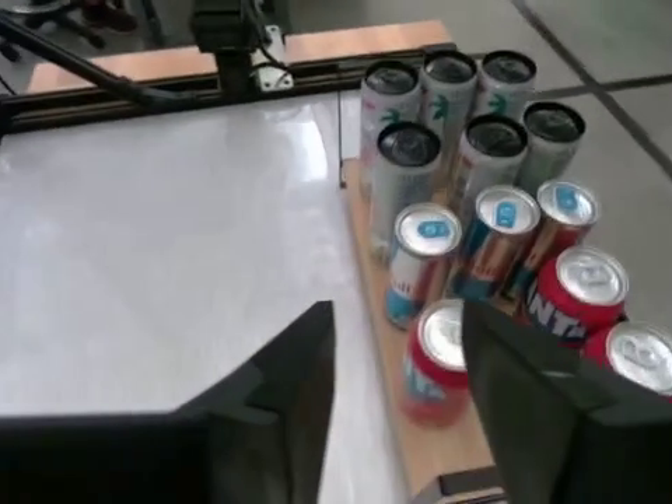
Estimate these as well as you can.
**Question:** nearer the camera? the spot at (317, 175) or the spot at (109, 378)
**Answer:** The spot at (109, 378).

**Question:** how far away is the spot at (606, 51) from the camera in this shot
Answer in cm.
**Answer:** 221.3 cm.

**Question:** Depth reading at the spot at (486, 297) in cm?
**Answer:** 43.1 cm.

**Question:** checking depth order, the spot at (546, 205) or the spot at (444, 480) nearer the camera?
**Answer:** The spot at (444, 480).

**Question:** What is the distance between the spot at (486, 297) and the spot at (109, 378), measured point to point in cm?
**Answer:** 39.7 cm.

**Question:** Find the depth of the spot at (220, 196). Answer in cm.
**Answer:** 63.9 cm.

